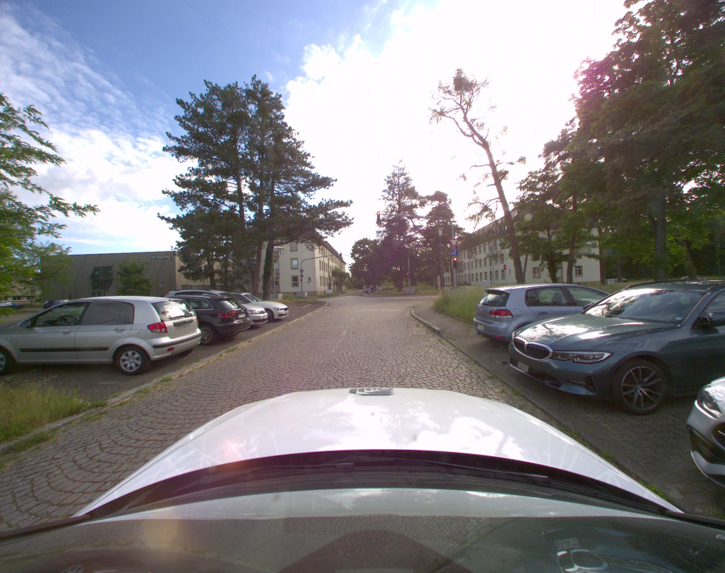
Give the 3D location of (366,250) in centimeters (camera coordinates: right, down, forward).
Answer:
(-15, -788, 6285)

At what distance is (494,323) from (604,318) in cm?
233

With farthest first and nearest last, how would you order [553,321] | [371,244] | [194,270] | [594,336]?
[371,244], [194,270], [553,321], [594,336]

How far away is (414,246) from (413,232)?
9.95ft

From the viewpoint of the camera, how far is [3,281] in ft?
20.1

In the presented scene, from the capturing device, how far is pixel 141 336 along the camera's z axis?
5278 mm

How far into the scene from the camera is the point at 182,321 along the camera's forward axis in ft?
19.3

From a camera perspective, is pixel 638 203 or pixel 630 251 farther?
pixel 630 251

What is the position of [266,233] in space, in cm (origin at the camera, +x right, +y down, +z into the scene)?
(-958, -477, 2560)

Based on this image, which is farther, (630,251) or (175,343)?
(630,251)

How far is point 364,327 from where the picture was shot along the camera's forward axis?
10277 mm

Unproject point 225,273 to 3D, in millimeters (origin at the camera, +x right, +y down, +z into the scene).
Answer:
(-24859, -1950, 47568)

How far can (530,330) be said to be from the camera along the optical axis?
13.7ft

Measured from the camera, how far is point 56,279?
3275 centimetres

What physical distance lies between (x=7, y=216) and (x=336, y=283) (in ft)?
221

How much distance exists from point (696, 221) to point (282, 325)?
82.8 ft

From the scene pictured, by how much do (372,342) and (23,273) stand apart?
9867 mm

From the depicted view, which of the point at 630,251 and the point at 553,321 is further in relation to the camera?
the point at 630,251

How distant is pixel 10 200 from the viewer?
7974 mm

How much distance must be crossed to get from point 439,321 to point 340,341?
463 centimetres

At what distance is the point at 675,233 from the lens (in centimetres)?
1857

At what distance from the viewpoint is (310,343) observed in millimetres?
7642

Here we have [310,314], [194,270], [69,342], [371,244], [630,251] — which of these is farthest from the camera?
[371,244]
